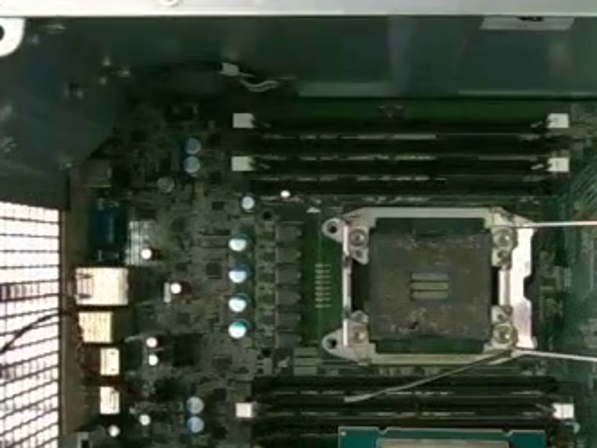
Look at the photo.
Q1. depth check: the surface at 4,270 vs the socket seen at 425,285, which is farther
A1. the socket seen at 425,285

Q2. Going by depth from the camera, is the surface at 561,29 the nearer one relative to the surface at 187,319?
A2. yes

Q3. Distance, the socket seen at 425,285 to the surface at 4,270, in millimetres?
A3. around 180 millimetres

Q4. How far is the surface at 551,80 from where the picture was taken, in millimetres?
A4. around 308 millimetres

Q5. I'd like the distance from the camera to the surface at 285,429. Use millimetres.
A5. around 343 millimetres

